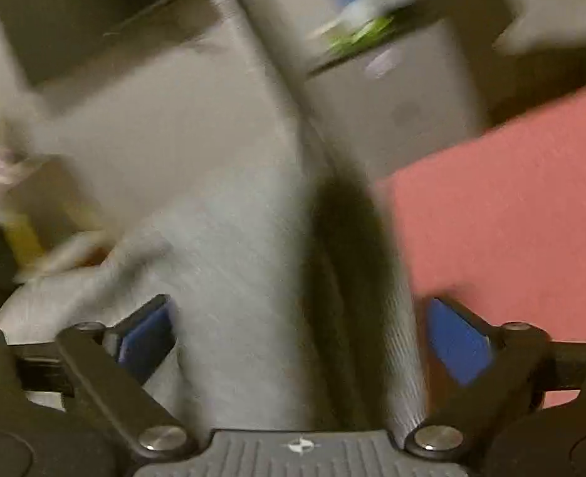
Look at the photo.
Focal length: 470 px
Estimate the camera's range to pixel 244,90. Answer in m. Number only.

1.87

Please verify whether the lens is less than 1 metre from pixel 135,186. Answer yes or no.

No

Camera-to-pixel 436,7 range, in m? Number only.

1.23

